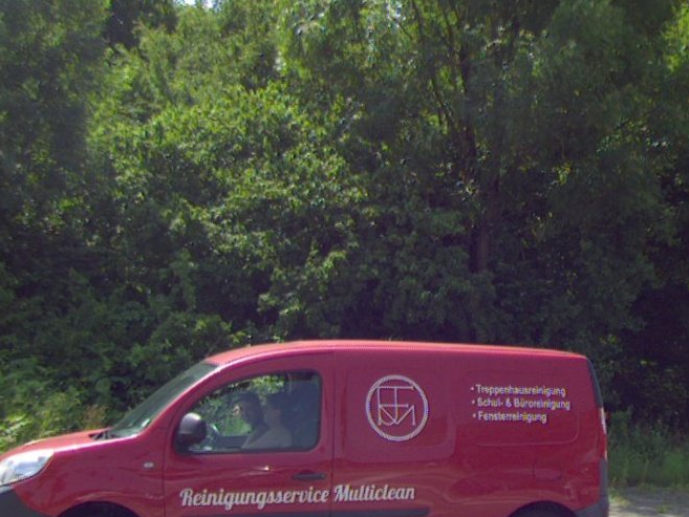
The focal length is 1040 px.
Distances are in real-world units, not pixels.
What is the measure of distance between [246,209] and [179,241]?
1.87 meters

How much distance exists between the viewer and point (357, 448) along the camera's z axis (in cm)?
700

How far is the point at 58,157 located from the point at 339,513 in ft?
37.6

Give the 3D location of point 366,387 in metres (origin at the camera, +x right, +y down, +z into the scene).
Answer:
(0.16, 0.86, 7.17)

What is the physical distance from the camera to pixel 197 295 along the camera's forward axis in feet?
55.0

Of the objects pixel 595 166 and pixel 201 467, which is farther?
pixel 595 166

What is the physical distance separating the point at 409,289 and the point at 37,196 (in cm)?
596

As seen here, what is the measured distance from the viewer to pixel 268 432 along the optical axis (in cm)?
790

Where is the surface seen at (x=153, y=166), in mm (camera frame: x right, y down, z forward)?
(-3352, -1544, 18889)

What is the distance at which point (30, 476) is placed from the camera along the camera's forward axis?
6707mm

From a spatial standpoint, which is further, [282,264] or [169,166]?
[169,166]

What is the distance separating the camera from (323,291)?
1550 centimetres

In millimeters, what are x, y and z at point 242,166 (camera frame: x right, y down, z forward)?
(-1649, -1431, 17469)

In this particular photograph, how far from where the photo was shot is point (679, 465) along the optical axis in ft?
48.0

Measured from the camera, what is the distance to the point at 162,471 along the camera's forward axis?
6.69 metres

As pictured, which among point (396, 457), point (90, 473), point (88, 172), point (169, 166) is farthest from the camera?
point (88, 172)

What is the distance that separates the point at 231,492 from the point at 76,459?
101cm

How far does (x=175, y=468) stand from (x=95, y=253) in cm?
1328

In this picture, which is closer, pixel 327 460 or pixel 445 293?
pixel 327 460

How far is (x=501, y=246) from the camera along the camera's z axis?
17934mm

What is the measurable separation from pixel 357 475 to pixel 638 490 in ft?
24.9

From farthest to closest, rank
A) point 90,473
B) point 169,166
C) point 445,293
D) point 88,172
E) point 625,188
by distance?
1. point 88,172
2. point 169,166
3. point 625,188
4. point 445,293
5. point 90,473

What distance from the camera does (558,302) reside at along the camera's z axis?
1766 cm
